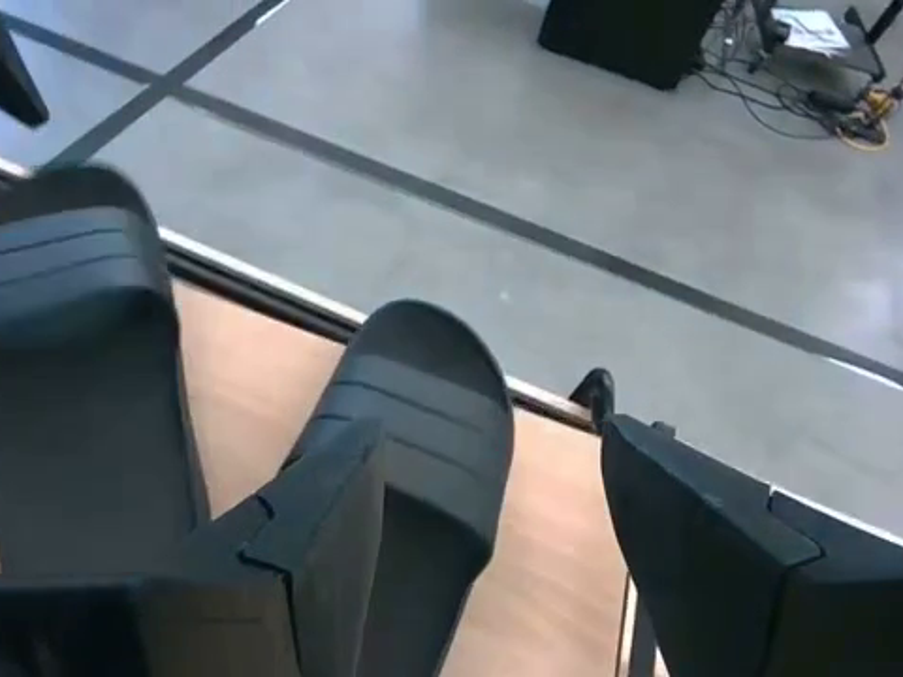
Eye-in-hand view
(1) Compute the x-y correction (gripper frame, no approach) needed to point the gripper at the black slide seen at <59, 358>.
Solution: Left 7.7 inches, down 2.1 inches.
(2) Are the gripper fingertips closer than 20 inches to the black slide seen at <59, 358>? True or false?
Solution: True.
